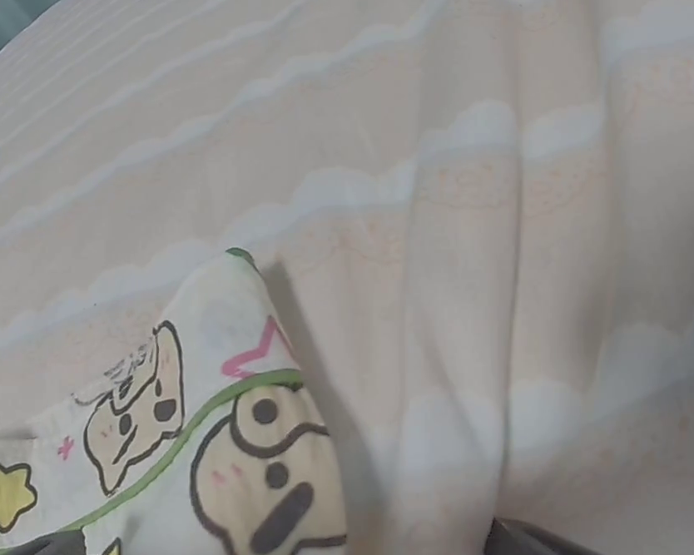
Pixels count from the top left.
Range to the spot at pixel (x=493, y=546)?
Answer: 0.068 m
What's the camera's distance to the spot at pixel (x=318, y=453)?
Answer: 0.073 m
Of the spot at pixel (x=448, y=471) and the spot at pixel (x=404, y=325), which lies nearer to the camera?
Answer: the spot at pixel (x=448, y=471)
Looking at this photo, what's the depth of the spot at pixel (x=607, y=528)?
Answer: 0.066 m
Find the distance between the spot at pixel (x=634, y=407) and the camera.
Answer: 0.075 m
